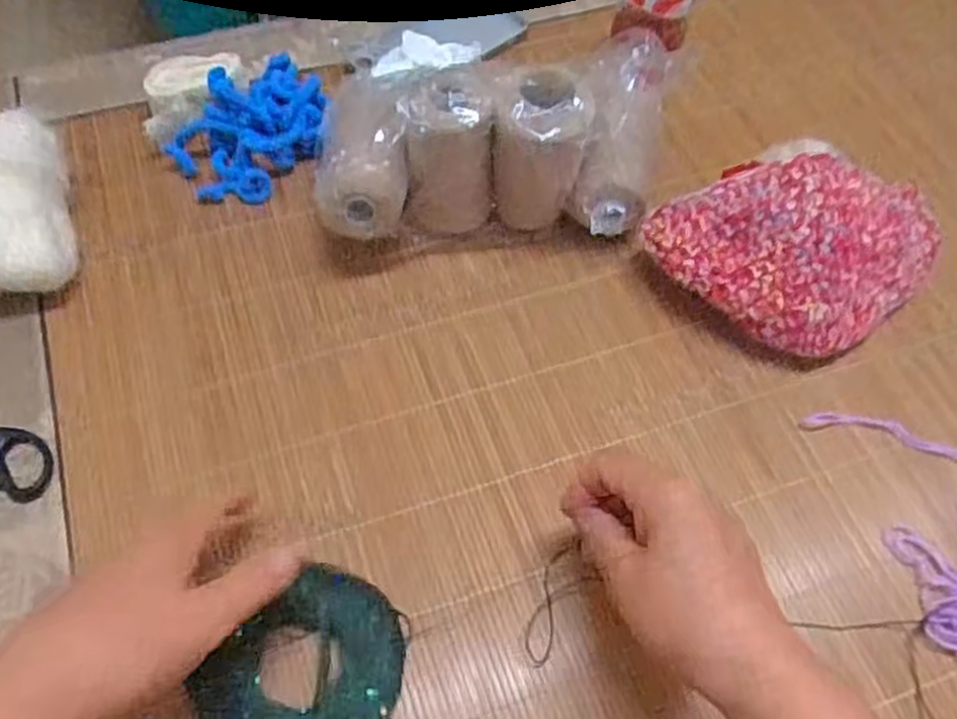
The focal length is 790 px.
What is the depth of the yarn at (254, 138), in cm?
58.1
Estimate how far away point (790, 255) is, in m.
0.473
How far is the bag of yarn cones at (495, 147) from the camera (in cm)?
51.6
